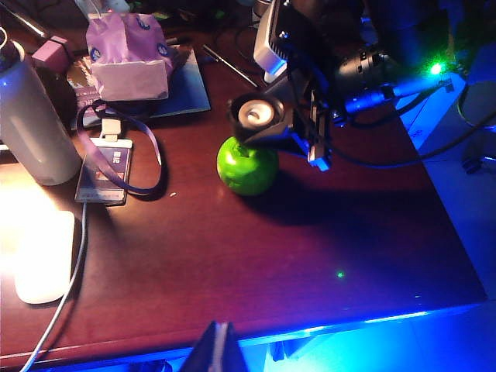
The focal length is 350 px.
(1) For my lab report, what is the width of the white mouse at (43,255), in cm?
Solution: 6.9 cm
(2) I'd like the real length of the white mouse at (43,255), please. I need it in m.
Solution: 0.112 m
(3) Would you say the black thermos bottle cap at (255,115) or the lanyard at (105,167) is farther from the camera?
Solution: the lanyard
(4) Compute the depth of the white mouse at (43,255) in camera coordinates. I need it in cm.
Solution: 40.7 cm
